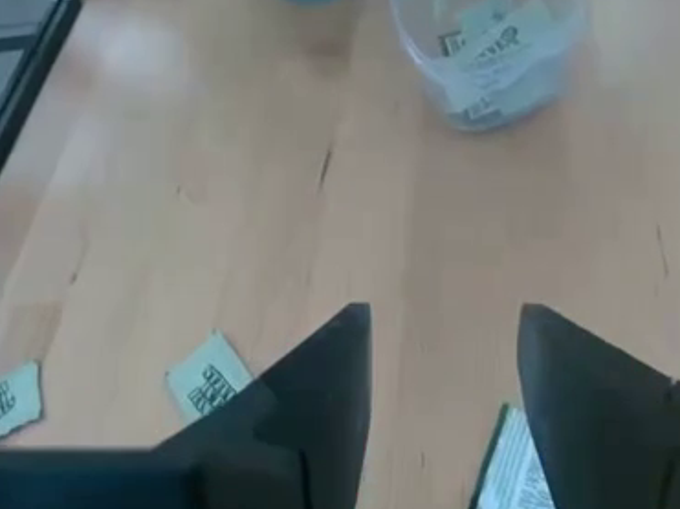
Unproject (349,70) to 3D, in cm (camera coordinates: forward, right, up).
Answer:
(36.5, 0.6, 11.4)

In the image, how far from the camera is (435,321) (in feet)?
0.88

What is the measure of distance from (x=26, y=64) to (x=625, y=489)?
51.2 centimetres

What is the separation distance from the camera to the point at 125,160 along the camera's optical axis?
1.255 feet

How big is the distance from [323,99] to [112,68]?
0.579 feet

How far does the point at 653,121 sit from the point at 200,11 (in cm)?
32.3

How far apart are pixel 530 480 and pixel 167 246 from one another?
22.2cm

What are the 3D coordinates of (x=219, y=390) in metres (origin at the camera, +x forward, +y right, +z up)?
(0.281, -0.055, -0.063)

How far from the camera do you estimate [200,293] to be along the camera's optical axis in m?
0.31

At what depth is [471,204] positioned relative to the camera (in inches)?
11.54

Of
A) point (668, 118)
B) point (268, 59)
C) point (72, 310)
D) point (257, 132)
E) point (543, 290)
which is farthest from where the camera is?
point (268, 59)

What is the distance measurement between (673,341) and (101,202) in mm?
318

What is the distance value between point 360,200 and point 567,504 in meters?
0.24

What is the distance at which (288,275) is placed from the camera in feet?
1.00

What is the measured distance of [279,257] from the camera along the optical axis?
1.021 ft

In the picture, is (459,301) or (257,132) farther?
(257,132)

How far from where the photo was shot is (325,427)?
0.233ft

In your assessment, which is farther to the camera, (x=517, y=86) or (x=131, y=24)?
(x=131, y=24)

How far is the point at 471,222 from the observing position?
11.36 inches

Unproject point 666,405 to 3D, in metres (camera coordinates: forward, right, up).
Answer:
(0.066, 0.038, -0.018)

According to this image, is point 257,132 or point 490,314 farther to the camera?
point 257,132

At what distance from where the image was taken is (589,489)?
0.07 metres

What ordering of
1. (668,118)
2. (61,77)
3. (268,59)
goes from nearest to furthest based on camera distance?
1. (668,118)
2. (268,59)
3. (61,77)
